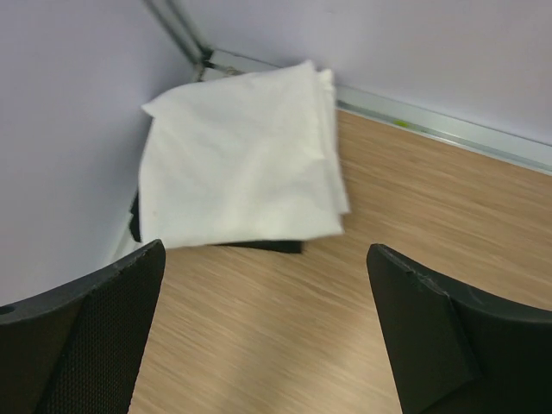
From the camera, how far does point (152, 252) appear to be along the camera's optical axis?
13.4 centimetres

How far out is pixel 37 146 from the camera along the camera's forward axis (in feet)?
1.10

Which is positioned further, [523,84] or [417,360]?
[523,84]

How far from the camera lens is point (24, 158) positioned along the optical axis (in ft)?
1.07

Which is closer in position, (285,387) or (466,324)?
(466,324)

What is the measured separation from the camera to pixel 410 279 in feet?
0.35

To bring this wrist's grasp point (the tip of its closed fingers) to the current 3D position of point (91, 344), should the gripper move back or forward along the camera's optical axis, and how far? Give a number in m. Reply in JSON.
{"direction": "back", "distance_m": 0.061}

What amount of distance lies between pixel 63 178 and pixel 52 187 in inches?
0.60

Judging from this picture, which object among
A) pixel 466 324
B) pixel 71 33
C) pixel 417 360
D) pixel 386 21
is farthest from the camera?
pixel 71 33

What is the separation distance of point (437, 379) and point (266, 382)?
32.8 cm

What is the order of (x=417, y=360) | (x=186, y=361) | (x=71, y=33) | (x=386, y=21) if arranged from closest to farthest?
(x=417, y=360)
(x=386, y=21)
(x=71, y=33)
(x=186, y=361)

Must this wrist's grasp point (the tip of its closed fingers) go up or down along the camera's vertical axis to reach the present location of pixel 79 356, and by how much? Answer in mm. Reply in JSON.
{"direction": "down", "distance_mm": 18}

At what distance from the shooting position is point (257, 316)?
39.3cm

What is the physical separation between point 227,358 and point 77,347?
13.42 inches

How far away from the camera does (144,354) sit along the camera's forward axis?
414 mm

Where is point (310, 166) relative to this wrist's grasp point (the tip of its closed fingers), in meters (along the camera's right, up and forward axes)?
(0.040, 0.064, 0.221)

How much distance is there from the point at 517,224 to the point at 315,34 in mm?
292

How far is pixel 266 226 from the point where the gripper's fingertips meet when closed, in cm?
20.6

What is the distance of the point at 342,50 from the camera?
14.38 inches

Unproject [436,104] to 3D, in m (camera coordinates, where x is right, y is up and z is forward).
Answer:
(0.185, 0.121, 0.390)

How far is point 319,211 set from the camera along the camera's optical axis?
0.35 m

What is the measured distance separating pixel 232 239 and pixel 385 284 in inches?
9.95

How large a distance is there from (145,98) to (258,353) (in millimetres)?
349

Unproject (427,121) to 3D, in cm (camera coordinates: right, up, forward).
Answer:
(17.9, 10.4, 40.1)

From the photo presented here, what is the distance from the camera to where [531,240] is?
34.5 centimetres

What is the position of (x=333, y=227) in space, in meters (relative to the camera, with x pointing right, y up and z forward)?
(0.057, -0.019, 0.345)

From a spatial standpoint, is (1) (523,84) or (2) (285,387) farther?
(2) (285,387)
